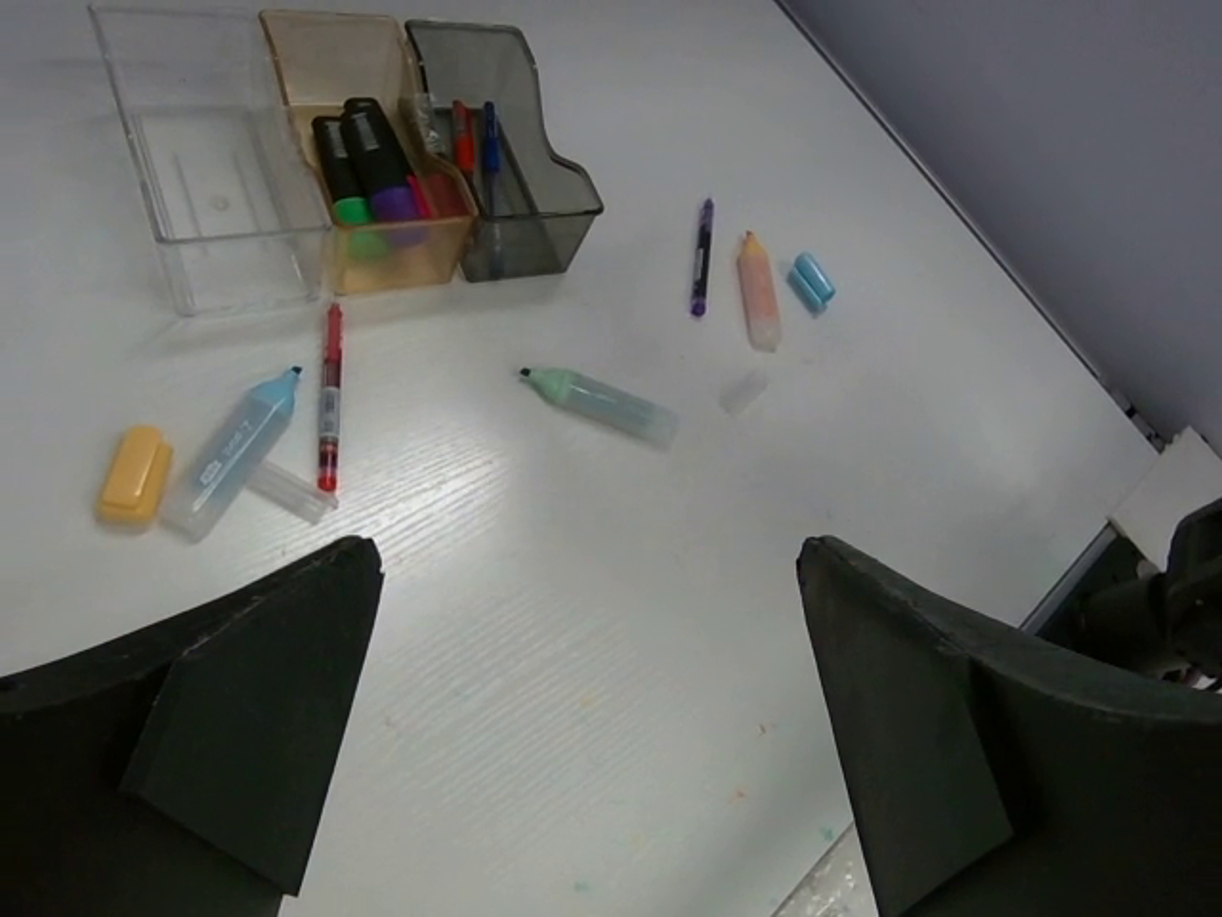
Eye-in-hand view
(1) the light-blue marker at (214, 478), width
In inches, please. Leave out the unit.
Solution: 1.0
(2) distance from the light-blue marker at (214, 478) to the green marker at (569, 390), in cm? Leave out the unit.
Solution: 19.8
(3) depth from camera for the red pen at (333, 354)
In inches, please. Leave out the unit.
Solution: 16.1
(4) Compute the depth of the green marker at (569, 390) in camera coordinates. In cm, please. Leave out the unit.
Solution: 45.2
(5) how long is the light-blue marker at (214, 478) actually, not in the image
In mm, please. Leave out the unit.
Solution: 101
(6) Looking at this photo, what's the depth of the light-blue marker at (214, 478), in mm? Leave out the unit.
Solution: 355
